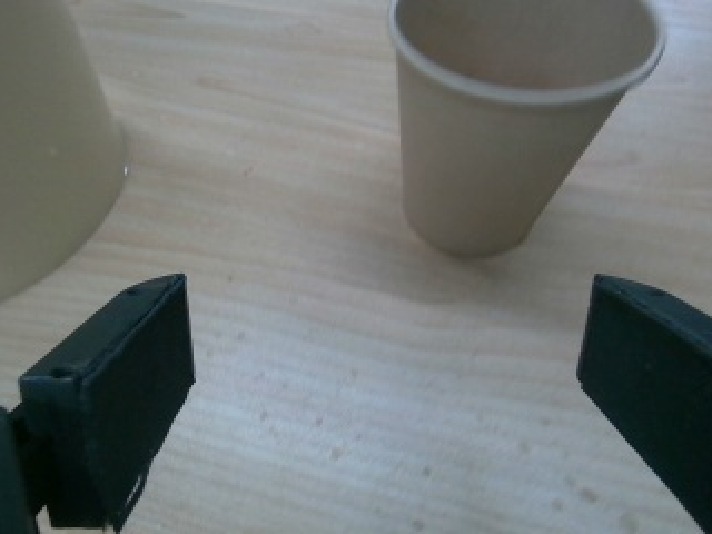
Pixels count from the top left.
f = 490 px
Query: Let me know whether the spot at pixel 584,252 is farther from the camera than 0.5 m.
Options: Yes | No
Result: No
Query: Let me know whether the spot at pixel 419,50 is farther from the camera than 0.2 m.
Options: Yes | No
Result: No
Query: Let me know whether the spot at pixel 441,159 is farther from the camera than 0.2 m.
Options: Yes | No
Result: No
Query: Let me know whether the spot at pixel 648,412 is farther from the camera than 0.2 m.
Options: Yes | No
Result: No
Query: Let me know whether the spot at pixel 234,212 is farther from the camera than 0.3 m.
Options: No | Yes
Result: No
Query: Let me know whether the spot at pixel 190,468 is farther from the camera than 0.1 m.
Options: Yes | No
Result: Yes
